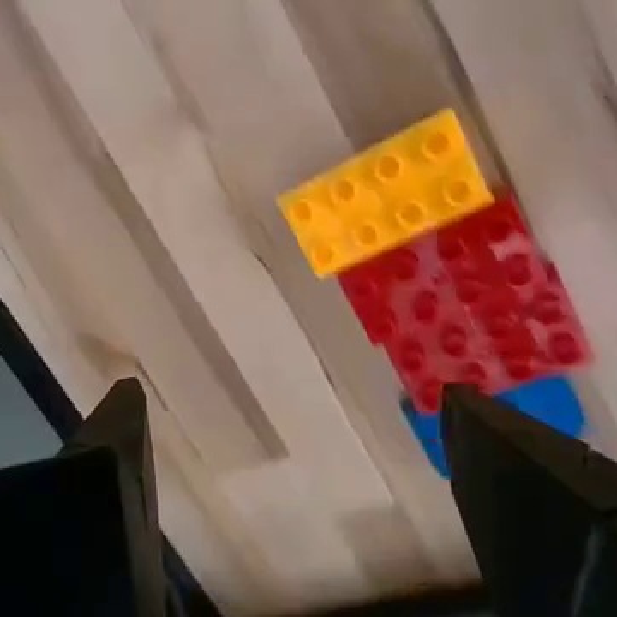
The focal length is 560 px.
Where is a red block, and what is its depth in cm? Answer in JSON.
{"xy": [472, 295], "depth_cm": 18.7}
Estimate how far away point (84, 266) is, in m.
0.24
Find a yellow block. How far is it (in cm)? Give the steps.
Pixel: (386, 194)
Endpoints: (297, 241), (473, 152)
Size in the image = √((473 - 297)² + (241 - 152)²) = 197 px
True size ≈ 6.4 cm
Distance from the camera = focal length × true size / size in the image = 560 × 6.4 / 197 = 18.2 cm
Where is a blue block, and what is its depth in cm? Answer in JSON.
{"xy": [551, 405], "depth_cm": 20.3}
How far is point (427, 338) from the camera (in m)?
0.20
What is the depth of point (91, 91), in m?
0.21
